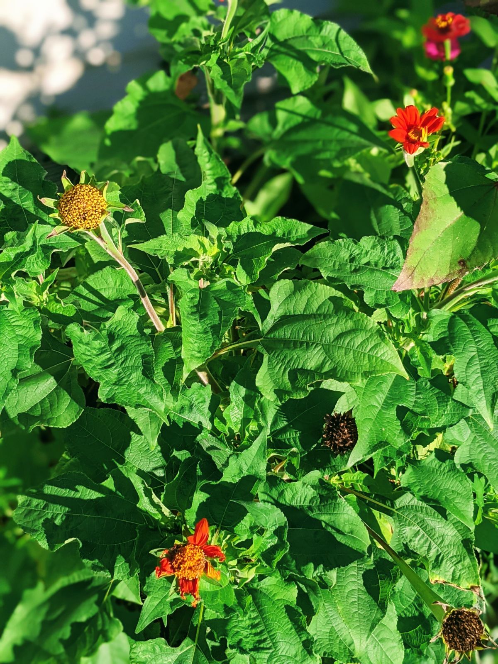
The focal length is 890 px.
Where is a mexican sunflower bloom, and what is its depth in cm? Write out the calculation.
Position in the image: (191, 561)
Edge pixels: (180, 596), (208, 524)
Apparent size = sqrt((208 - 180)**2 + (596 - 524)**2) = 77 px
Physical size ~ 4.3 cm
Distance = focal length * physical size / apparent size = 890 * 4.3 / 77 = 49.7 cm
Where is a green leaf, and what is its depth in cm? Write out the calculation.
Position in the image: (318, 340)
Edge pixels: (262, 330), (398, 357)
Apparent size = sqrt((398 - 262)**2 + (357 - 330)**2) = 139 px
Physical size ~ 8.7 cm
Distance = focal length * physical size / apparent size = 890 * 8.7 / 139 = 55.7 cm
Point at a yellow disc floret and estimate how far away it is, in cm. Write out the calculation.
Position in the image: (82, 207)
Edge pixels: (58, 212), (105, 201)
Apparent size = sqrt((105 - 58)**2 + (212 - 201)**2) = 48 px
Physical size ~ 2.7 cm
Distance = focal length * physical size / apparent size = 890 * 2.7 / 48 = 50.1 cm
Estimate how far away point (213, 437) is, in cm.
58.1
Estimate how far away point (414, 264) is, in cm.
54.4
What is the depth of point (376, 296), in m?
0.57
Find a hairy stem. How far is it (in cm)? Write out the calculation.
Position in the image: (129, 271)
Edge pixels: (99, 225), (163, 330)
Apparent size = sqrt((163 - 99)**2 + (330 - 225)**2) = 123 px
Physical size ~ 7.4 cm
Distance = focal length * physical size / apparent size = 890 * 7.4 / 123 = 53.5 cm
